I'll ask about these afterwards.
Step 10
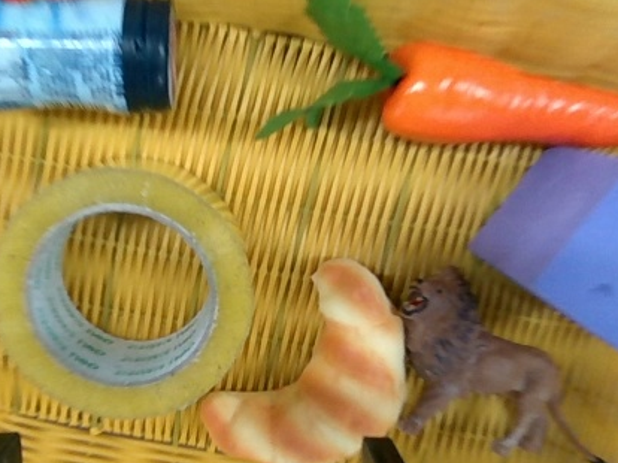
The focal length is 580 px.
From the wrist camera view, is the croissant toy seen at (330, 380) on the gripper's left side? No
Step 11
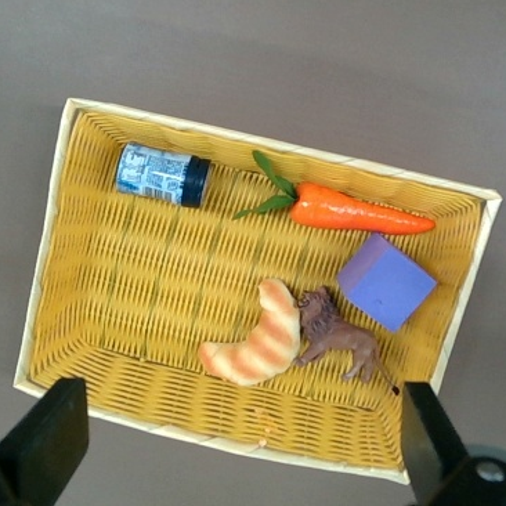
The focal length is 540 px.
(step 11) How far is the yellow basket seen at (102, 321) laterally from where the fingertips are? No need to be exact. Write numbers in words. Left seventeen centimetres
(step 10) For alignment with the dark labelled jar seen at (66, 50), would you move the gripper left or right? Left
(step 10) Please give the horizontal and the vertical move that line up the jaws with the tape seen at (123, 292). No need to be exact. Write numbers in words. Left five centimetres / up two centimetres
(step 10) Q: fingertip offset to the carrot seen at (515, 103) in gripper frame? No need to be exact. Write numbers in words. Right thirteen centimetres / up eleven centimetres / forward nine centimetres
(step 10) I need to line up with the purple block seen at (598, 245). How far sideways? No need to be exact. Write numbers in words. Right fifteen centimetres
